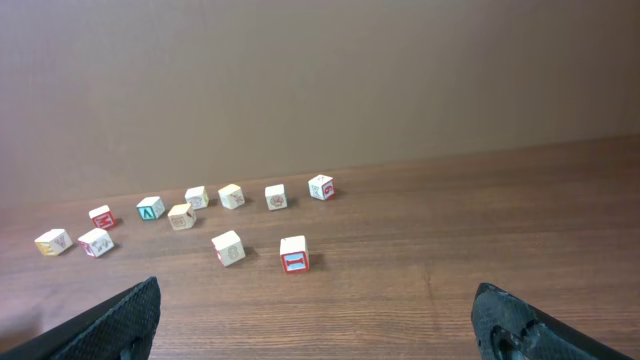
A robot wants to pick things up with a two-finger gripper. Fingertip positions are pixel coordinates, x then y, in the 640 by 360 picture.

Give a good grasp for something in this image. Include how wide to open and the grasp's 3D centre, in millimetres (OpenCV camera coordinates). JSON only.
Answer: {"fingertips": [[304, 199], [339, 185]], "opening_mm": 68, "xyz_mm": [9, 22, 540]}

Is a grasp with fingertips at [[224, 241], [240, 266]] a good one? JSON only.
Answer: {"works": true}

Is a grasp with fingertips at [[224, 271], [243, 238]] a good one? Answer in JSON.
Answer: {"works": true}

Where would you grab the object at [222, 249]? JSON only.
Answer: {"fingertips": [[211, 262], [248, 245]]}

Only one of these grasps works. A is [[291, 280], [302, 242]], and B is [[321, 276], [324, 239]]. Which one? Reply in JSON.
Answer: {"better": "A", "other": "misses"}

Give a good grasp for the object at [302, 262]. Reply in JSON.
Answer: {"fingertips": [[275, 263], [318, 256]]}

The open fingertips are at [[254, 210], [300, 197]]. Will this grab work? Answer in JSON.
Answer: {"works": true}

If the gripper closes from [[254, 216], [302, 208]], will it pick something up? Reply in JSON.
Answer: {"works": false, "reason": "misses"}

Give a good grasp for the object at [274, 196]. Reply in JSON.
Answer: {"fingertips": [[258, 206], [297, 198]]}

